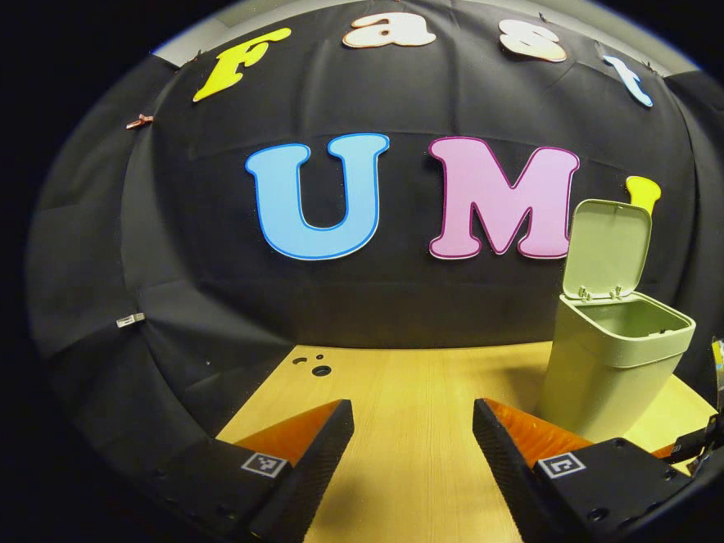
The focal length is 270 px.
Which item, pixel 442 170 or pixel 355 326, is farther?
pixel 355 326

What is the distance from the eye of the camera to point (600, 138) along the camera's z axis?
0.354 meters

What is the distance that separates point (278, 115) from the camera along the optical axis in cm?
48.8

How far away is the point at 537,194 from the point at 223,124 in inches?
31.01

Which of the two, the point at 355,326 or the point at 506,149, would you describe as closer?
the point at 506,149

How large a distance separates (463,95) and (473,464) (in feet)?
2.683

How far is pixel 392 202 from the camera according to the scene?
0.529 m

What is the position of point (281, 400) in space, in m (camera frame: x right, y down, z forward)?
(-0.204, 0.335, 0.527)

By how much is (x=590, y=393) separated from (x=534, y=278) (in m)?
0.376

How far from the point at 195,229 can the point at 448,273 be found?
677mm

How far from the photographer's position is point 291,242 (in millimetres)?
585

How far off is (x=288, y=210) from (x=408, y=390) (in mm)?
530

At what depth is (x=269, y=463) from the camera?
0.064 meters

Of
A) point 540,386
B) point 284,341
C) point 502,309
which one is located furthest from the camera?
point 284,341

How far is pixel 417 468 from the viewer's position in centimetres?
30.7

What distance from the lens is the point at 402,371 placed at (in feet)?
1.993

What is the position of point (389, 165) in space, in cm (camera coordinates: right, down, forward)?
(4.8, -25.2, 50.2)

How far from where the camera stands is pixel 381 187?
52.1cm

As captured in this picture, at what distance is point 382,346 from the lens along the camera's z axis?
2.258 feet

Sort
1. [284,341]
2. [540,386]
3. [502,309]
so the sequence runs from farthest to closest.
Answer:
[284,341] → [502,309] → [540,386]

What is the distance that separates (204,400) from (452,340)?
31.11 inches

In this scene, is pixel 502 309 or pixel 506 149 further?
pixel 502 309

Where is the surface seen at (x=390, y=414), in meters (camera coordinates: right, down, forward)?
(0.046, 0.328, 0.459)
